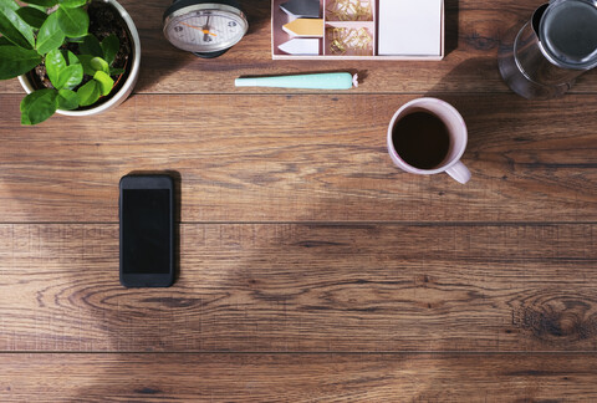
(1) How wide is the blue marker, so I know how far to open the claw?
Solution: 1.7 centimetres
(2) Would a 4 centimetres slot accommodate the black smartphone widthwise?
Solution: nope
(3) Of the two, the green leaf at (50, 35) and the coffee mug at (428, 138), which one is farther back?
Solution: the coffee mug
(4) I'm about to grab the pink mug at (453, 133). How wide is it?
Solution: 9.5 centimetres
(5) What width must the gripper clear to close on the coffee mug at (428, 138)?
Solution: 9.7 centimetres
